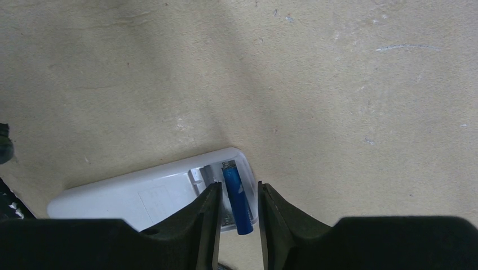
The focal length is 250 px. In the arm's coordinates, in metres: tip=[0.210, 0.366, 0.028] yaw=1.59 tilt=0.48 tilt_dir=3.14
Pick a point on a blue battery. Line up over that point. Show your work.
Blue battery: pixel (238, 199)
Spot straight below the gripper: (240, 181)
Gap right in the image: about -0.002 m
Gap up in the image: about -0.010 m
Image right, in the arm's axes = (cos(yaw), sin(yaw)) = (cos(1.59), sin(1.59)) = (-0.019, 1.000)
Image up, in the arm's axes = (-sin(yaw), cos(yaw)) = (-1.000, -0.019)
Move = gap right * image right + gap up * image up = -0.002 * (-0.019, 1.000) + (-0.010) * (-1.000, -0.019) = (0.010, -0.002) m
New position = tip + move = (0.210, 0.366) + (0.010, -0.002) = (0.220, 0.364) m
Length of the move = sqrt(0.010^2 + (-0.002)^2) = 0.010 m
Already lined up (within 0.02 m)? 0.010 < 0.02, so yes
